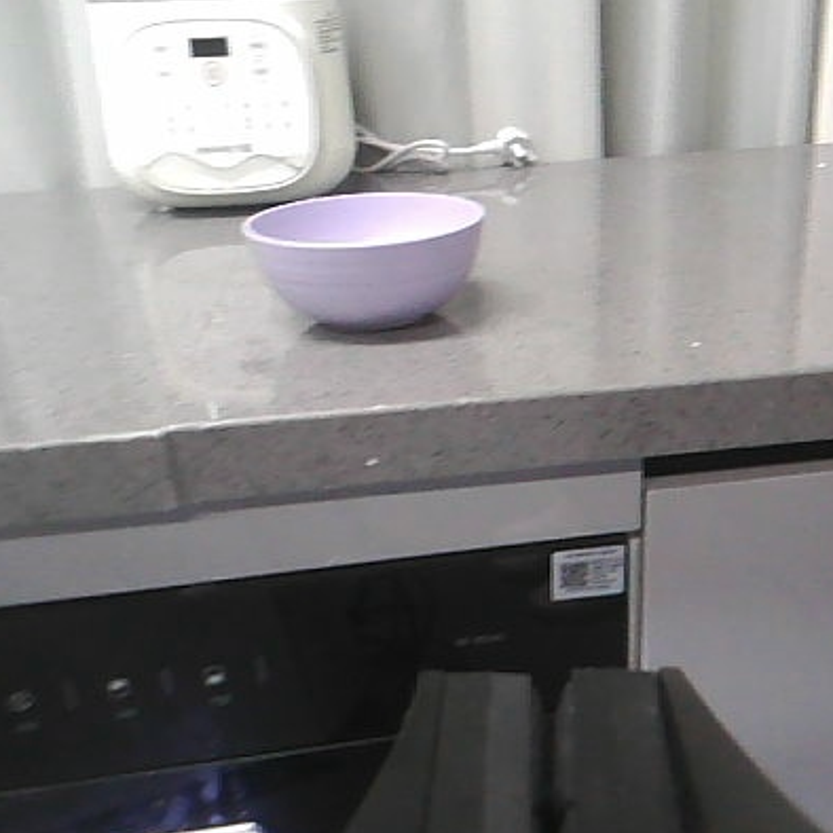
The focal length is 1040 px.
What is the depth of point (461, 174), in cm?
103.8
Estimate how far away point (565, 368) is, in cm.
53.3
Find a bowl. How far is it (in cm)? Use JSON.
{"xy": [364, 261], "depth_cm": 54.3}
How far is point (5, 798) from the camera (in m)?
0.561
